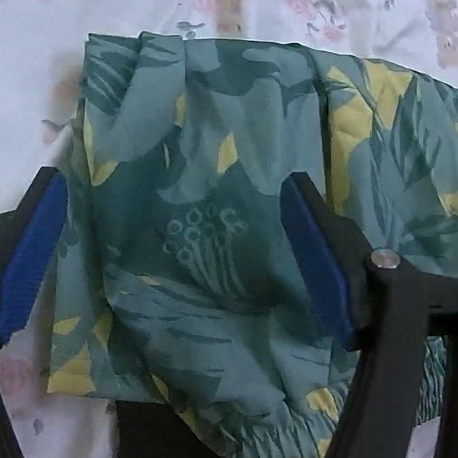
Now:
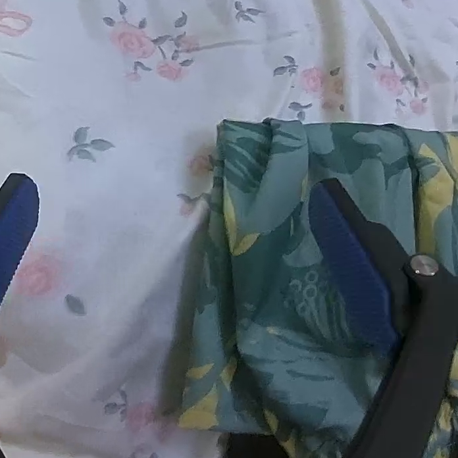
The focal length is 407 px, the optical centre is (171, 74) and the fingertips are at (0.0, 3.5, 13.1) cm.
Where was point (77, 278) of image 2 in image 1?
out of view
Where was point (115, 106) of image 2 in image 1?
out of view
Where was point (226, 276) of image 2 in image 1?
[88, 212]
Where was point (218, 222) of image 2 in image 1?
[80, 150]
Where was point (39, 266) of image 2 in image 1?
out of view
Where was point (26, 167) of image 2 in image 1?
out of view
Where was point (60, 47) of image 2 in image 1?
out of view
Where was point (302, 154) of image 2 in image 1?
[177, 70]
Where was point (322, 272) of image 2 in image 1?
[207, 213]
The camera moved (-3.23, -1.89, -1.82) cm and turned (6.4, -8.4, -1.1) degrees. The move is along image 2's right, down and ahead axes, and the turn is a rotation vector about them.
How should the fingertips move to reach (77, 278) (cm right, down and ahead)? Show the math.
Same point in image 1: out of view, so can't triangulate
Depth ≈ 14.2 cm
Right of the camera ≈ -3.7 cm
Down from the camera ≈ 8.0 cm
From the fingertips = (right, down, depth) − fingertips = (-3.7, 8.0, 14.2) − (0.0, 3.5, 13.1) = (-3.7, 4.5, 1.1) cm
Is that point where the fingertips would close? no
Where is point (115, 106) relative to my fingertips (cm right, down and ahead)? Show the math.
Same point in image 1: out of view, so can't triangulate
Depth ≈ 19.3 cm
Right of the camera = (x − centre x) × depth ÷ focal length = (115 − 171) × 19.3 ÷ 407 = -2.7 cm
Down from the camera = (y − centre y) × depth ÷ focal length = (106 − 74) × 19.3 ÷ 407 = 1.5 cm
From the fingertips = (right, down, depth) − fingertips = (-2.7, 1.5, 19.3) − (0.0, 3.5, 13.1) = (-2.7, -2.0, 6.2) cm
Is that point where the fingertips would close? no
